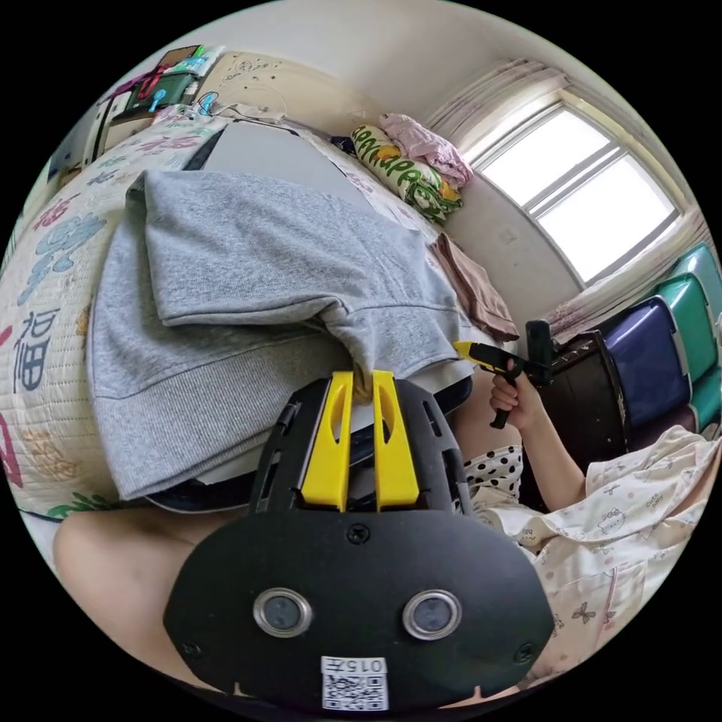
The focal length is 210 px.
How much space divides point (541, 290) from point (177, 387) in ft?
5.837

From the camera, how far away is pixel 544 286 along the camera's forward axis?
3.526ft

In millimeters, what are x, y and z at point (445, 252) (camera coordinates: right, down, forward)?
(342, -480, 762)

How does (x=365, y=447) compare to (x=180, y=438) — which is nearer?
(x=180, y=438)

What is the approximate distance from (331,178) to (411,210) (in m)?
0.868

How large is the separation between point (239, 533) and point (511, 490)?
0.524m

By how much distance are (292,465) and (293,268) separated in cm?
21.5

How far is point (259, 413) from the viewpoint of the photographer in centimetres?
15.3

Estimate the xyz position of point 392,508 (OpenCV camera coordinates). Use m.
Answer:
(0.010, 0.046, 0.060)

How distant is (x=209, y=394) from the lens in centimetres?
13.5

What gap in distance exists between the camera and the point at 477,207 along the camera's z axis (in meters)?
1.287

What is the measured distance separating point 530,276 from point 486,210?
0.654m

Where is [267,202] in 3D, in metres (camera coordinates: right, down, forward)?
(-0.138, -0.239, 0.230)

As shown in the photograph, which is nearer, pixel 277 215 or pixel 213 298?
pixel 213 298

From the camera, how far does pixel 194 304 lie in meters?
0.141

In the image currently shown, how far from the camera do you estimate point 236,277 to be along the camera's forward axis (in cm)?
17.8

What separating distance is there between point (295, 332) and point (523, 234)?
1.810 metres

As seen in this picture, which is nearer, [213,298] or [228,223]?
[213,298]

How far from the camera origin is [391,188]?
3.850 ft

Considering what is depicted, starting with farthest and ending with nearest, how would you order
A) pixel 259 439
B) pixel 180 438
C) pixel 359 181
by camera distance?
pixel 359 181, pixel 259 439, pixel 180 438

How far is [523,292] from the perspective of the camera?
1203 mm

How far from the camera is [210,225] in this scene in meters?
0.179

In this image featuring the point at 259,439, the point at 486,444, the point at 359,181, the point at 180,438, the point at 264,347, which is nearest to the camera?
the point at 180,438
